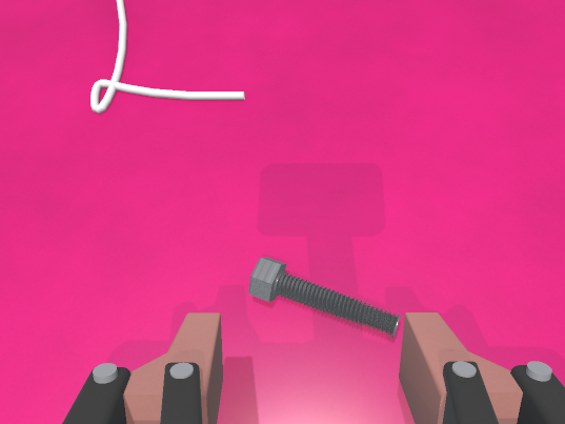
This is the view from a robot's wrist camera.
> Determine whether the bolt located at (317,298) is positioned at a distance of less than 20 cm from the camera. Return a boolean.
true
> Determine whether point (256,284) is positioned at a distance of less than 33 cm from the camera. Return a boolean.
true
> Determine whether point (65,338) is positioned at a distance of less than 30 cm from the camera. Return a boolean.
true
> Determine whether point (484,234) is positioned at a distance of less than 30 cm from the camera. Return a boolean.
true
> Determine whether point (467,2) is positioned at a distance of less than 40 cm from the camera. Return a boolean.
true
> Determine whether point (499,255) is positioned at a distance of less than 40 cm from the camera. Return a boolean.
true
